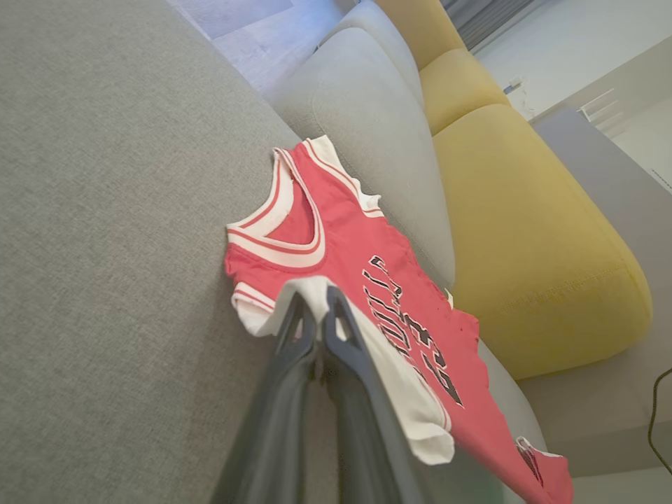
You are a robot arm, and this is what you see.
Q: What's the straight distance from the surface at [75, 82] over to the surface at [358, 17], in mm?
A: 1717 millimeters
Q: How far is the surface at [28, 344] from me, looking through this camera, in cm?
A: 13.5 centimeters
